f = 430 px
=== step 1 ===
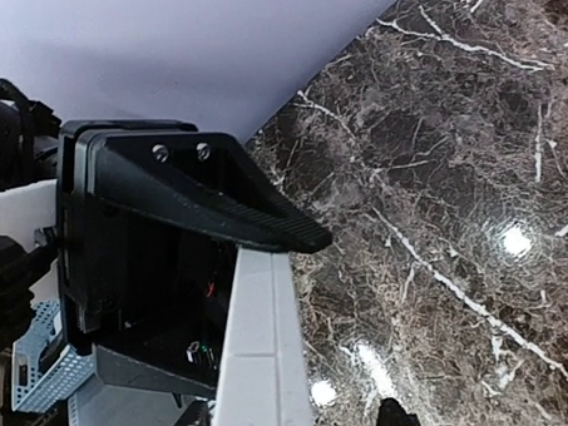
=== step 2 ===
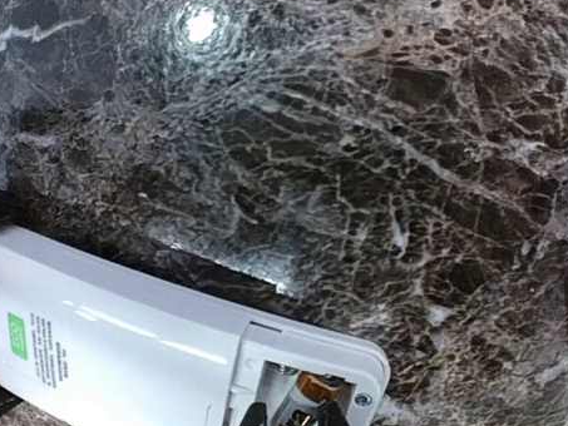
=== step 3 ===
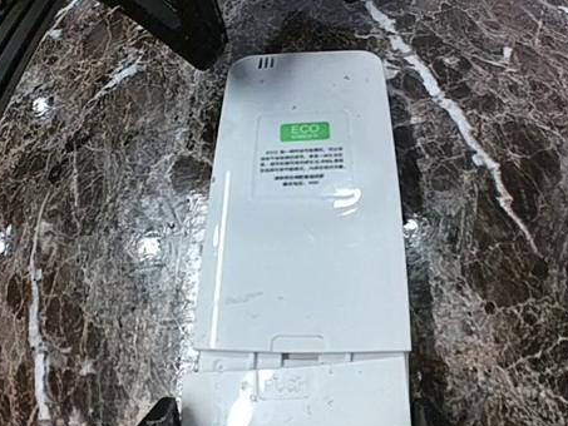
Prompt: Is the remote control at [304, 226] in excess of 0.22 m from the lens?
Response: no

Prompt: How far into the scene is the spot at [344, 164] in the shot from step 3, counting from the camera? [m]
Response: 0.121

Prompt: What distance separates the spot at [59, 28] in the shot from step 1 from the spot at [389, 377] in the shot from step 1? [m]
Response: 0.584

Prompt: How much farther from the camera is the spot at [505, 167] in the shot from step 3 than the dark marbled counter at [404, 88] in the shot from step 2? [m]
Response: 0.043

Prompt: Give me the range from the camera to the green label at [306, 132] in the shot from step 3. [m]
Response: 0.129

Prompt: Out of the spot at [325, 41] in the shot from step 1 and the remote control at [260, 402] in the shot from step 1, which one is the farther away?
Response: spot at [325, 41] in the shot from step 1

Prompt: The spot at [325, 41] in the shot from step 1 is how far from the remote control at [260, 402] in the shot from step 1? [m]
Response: 0.644

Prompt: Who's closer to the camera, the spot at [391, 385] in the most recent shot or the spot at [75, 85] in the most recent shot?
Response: spot at [391, 385] in the most recent shot

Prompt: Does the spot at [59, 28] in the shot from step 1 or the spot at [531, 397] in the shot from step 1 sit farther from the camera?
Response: spot at [59, 28] in the shot from step 1

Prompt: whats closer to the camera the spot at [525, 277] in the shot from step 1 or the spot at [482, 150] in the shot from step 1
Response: spot at [525, 277] in the shot from step 1

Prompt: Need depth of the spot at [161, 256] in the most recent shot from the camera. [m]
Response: 0.140

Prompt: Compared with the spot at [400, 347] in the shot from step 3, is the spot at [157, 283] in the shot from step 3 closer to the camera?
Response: no

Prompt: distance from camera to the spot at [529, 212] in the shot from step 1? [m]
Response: 0.333

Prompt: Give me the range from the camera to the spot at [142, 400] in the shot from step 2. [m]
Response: 0.099

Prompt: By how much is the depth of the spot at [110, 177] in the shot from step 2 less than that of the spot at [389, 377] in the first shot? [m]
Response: 0.249

